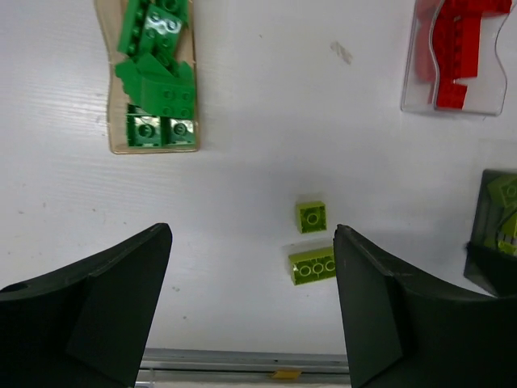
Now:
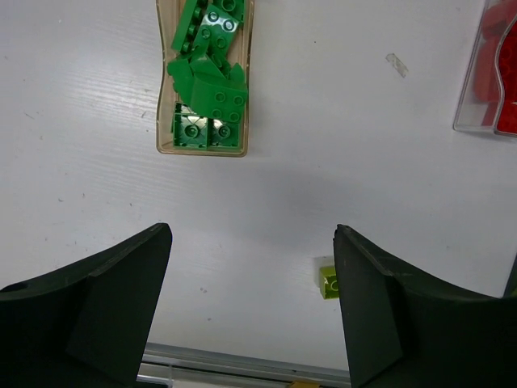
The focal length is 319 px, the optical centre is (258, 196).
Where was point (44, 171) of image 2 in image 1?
[0, 184]
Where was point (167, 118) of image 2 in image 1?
[119, 120]
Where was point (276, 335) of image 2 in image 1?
[253, 326]
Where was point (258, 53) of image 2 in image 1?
[207, 51]
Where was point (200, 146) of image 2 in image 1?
[155, 145]
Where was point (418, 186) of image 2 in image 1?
[375, 167]
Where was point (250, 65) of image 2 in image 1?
[196, 62]
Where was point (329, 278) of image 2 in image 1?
[298, 264]
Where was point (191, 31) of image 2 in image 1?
[135, 33]
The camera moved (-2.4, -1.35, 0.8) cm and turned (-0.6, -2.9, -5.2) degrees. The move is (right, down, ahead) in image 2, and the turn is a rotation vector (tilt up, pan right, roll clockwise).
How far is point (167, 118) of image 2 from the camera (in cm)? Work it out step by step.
Match in image 1: (119, 120)
Lens distortion: small
Without the rotation = (119, 120) rotated by (0.6, 2.9, 5.2) degrees = (145, 107)
Parallax in x = 145 − 167 = -22 px
Pixels from centre = 145 − 258 = -113 px
Depth = (focal length × move right − pixels from centre × move ahead) ÷ parallax = (319 × (-2.4) − (-113) × 0.8) ÷ (-22) = (-765.6 − (-90.4)) ÷ (-22) = -675.2 ÷ (-22) = 30.7 cm
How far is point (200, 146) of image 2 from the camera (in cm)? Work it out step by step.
Match in image 1: (155, 145)
Lens distortion: small
Without the rotation = (155, 145) rotated by (0.6, 2.9, 5.2) degrees = (177, 134)
Parallax in x = 177 − 200 = -23 px
Pixels from centre = 177 − 258 = -81 px
Depth = (focal length × move right − pixels from centre × move ahead) ÷ parallax = (319 × (-2.4) − (-81) × 0.8) ÷ (-23) = (-765.6 − (-64.8)) ÷ (-23) = -700.8 ÷ (-23) = 30.5 cm
